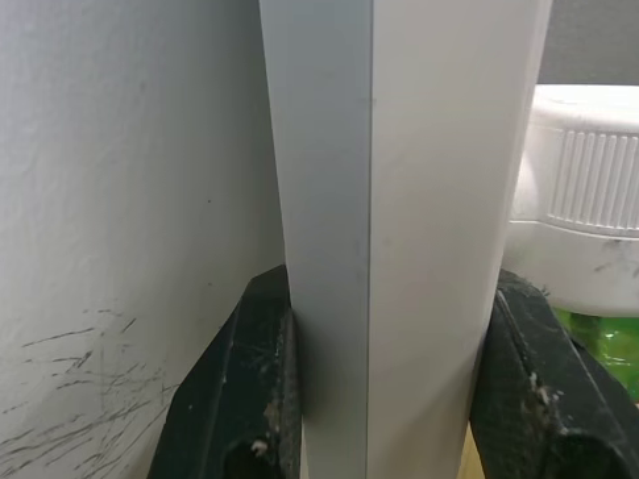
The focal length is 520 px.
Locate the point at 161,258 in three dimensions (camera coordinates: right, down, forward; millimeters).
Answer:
(-29, 3, 96)

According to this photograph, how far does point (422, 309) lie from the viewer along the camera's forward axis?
0.220 ft

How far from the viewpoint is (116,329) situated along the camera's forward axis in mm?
92

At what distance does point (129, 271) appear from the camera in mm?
91

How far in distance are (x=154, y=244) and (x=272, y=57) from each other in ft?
0.15

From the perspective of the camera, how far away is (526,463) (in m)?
0.06

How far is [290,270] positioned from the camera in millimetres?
71

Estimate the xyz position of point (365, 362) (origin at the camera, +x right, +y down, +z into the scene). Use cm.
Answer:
(0.6, 1.7, 7.1)

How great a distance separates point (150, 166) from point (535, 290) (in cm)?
6.5

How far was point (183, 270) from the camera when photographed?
0.332ft

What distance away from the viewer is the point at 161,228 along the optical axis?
0.09m

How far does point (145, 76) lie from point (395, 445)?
2.75 inches

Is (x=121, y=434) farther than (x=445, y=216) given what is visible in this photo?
Yes

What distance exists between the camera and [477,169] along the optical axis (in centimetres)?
6.0

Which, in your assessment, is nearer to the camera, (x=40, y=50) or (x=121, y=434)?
(x=40, y=50)

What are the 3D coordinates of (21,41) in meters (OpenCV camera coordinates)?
(-0.039, -0.026, 0.067)

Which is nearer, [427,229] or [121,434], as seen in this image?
[427,229]

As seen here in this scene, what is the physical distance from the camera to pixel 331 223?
0.06 meters

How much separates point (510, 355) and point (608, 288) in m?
0.03

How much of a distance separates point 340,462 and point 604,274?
54mm
